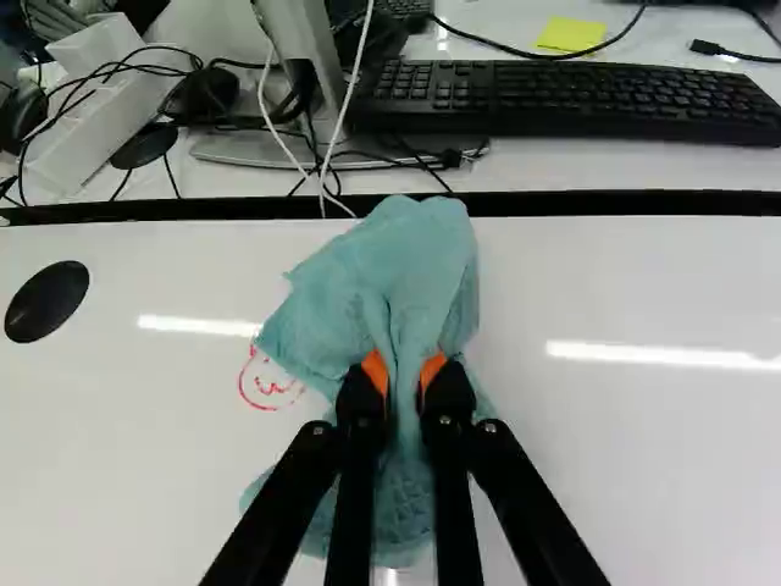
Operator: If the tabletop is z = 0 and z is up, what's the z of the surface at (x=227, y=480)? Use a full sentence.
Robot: Relative to the tabletop, the height of the surface at (x=227, y=480) is 0.0 cm.
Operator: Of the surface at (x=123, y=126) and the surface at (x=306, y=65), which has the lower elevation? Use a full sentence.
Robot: The one that's lower is the surface at (x=123, y=126).
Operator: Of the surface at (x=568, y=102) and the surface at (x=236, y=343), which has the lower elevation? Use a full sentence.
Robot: Of the surface at (x=568, y=102) and the surface at (x=236, y=343), the surface at (x=236, y=343) is lower.
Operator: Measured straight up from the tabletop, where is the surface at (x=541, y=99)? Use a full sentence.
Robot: Measured up from the tabletop, the surface at (x=541, y=99) is at 3.5 cm.
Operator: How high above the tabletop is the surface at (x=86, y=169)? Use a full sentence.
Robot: Measured up from the tabletop, the surface at (x=86, y=169) is at 1.6 cm.
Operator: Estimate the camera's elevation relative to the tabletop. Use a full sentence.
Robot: The lens's height over the tabletop is 21.3 cm.
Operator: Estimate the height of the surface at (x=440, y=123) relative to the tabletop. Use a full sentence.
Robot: Measured up from the tabletop, the surface at (x=440, y=123) is at 2.8 cm.
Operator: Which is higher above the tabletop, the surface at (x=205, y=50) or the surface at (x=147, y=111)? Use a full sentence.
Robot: Of the surface at (x=205, y=50) and the surface at (x=147, y=111), the surface at (x=205, y=50) is higher.
